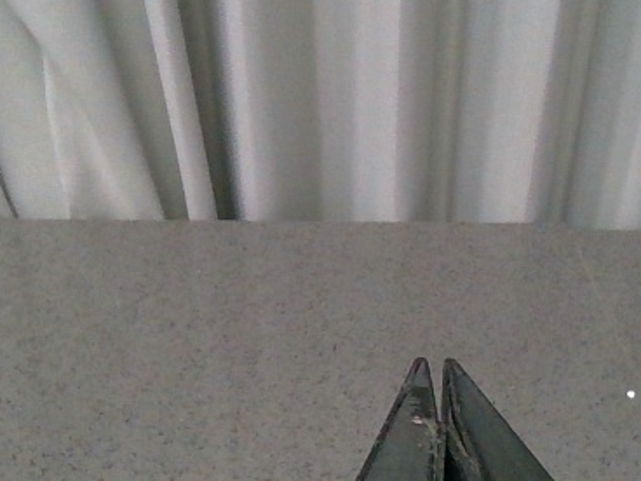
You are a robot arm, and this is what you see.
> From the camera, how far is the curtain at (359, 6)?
roughly 61.2 centimetres
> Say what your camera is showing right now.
My dark gripper fingers are over a bare, speckled grey surface with a pale curtain behind it.
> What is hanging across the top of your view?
A pale, pleated curtain
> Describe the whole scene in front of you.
A speckled grey-brown surface fills the lower part of the view, with nothing on it but a tiny white spot near the right edge. Behind it, a whitish curtain hangs in vertical folds. The two dark, tapered fingers of my gripper reach in from the bottom, their tips close together.
